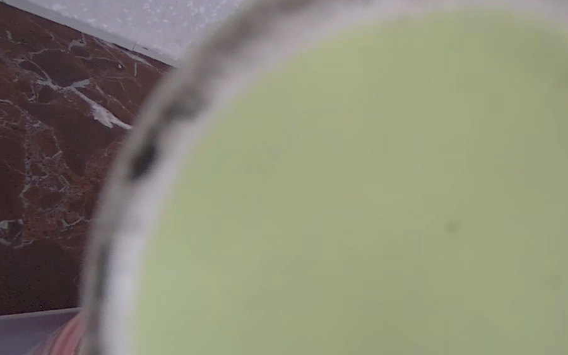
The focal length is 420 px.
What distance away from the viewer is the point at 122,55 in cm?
56.1

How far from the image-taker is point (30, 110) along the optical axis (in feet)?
1.430

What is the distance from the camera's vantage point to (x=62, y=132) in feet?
1.460

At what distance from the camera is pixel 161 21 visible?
0.609 meters

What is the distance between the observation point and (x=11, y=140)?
1.338 ft

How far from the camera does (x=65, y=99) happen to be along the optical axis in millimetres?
468

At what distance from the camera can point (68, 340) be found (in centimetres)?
22.6

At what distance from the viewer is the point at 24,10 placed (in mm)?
493

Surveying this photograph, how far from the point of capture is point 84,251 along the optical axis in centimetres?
39.5
